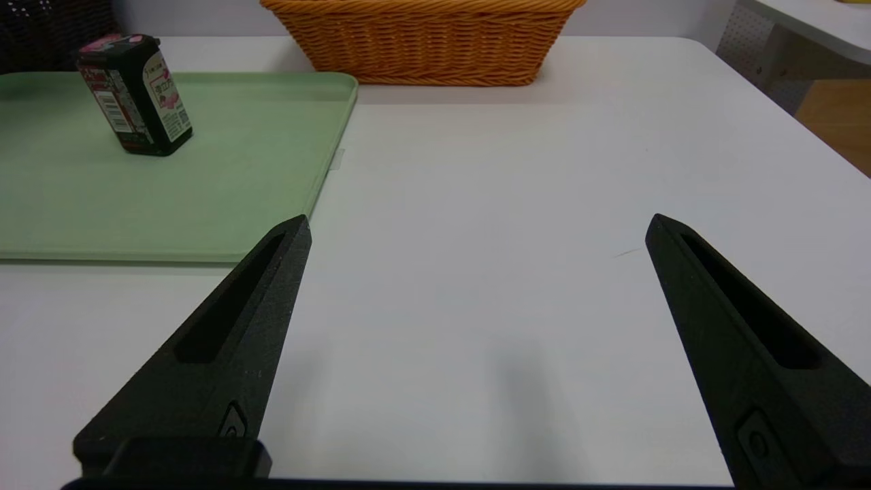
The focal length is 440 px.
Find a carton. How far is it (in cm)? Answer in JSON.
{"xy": [135, 95], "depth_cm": 31.4}
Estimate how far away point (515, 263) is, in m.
0.264
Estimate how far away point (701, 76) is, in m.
0.475
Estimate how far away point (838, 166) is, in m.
0.343
